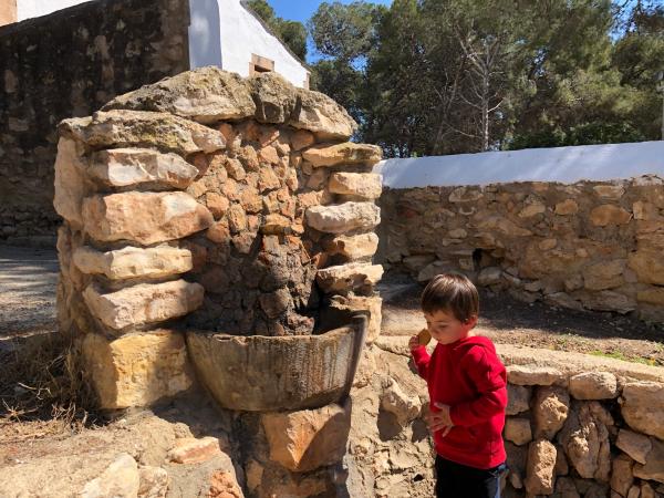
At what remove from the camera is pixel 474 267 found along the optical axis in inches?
186

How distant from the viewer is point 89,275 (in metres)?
1.90

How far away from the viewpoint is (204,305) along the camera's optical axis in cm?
207

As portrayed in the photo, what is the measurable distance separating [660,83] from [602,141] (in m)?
3.44

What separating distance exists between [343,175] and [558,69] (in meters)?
12.0

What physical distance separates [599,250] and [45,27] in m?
6.86

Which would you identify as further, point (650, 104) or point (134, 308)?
point (650, 104)

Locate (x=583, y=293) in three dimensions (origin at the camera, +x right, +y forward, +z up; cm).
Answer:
(204, 419, -36)

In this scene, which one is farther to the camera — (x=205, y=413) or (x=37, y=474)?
(x=205, y=413)

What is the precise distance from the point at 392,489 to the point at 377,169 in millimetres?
3507

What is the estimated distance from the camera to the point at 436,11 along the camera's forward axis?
41.7ft

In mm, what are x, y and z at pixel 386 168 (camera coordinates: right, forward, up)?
(564, 5332, 826)

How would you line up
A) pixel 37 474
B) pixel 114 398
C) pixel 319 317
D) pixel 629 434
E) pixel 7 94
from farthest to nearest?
pixel 7 94, pixel 629 434, pixel 319 317, pixel 114 398, pixel 37 474

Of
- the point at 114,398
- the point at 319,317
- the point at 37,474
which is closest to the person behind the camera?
the point at 37,474

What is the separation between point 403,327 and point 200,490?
218cm

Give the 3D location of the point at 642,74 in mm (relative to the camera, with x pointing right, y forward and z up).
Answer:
(7121, 11875, 3999)

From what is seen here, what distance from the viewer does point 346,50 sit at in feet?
54.1

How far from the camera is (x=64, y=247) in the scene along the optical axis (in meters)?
2.05

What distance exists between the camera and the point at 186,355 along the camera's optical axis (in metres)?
1.96

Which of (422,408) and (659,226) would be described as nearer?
(422,408)

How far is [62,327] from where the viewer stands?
2.09m

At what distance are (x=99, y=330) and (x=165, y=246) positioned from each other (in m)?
0.38

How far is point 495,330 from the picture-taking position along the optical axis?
3.79m
